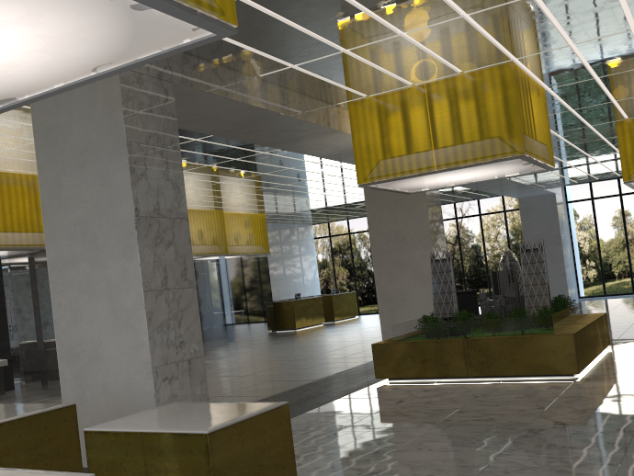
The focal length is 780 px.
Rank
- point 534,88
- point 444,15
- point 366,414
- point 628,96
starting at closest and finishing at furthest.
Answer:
point 444,15
point 366,414
point 534,88
point 628,96

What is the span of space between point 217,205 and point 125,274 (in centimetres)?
2322

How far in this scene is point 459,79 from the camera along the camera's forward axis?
16.7m

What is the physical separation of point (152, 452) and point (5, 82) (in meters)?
3.31

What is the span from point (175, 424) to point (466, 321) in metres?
11.3

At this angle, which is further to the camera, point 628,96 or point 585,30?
point 628,96

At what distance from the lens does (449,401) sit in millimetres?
14580

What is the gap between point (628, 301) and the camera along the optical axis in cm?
3971

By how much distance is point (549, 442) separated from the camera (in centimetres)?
1082

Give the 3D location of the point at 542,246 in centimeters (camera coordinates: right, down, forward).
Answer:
(457, 23, 1905)

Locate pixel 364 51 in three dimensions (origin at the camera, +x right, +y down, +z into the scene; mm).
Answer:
(697, -3022, 13757)

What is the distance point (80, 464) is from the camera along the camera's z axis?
8526mm

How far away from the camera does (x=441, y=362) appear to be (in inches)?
674

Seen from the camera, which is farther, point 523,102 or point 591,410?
point 523,102

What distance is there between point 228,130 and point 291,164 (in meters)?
9.46

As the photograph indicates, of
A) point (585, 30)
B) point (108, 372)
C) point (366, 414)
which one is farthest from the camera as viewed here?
point (585, 30)

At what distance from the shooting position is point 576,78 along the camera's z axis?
18.9 metres

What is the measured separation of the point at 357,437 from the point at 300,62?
6.14 metres

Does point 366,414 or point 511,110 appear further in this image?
point 511,110

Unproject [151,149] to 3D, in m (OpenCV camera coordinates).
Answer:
(-2.20, -1.24, 10.73)

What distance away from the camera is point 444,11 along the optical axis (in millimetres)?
12474

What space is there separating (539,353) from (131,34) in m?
12.6

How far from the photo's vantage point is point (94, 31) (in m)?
5.36
